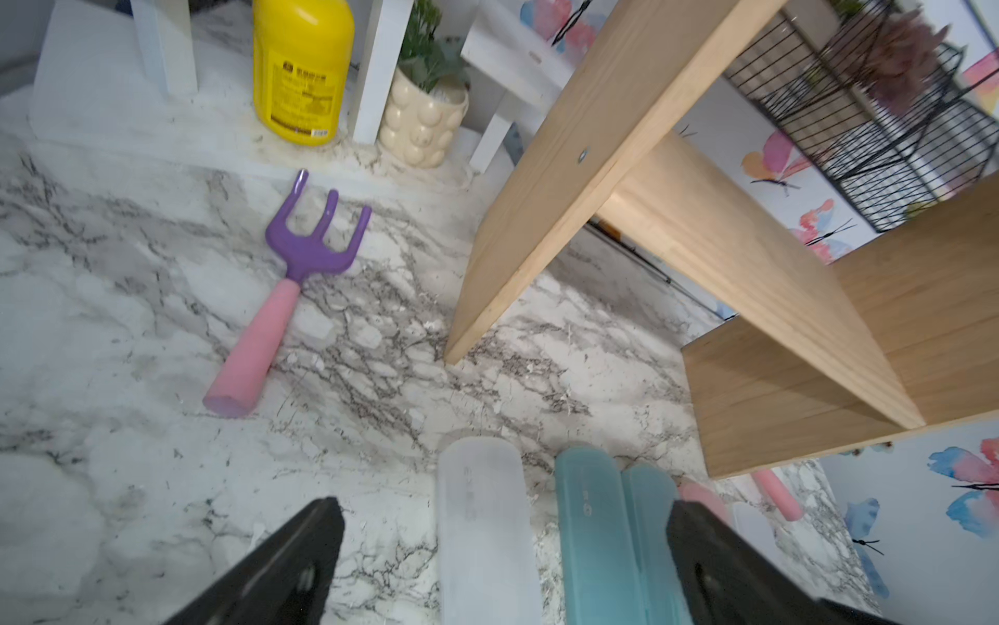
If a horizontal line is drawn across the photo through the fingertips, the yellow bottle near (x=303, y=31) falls above it.
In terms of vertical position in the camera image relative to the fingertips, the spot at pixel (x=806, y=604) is further down.
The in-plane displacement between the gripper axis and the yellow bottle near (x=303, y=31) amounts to 0.158 m left and 0.153 m up.
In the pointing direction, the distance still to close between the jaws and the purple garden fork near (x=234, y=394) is 0.112 m.
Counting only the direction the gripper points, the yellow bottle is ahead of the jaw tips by 0.278 m.
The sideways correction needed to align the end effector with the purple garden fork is 0.167 m left.
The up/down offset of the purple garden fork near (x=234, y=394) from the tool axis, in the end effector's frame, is 0.049 m down.
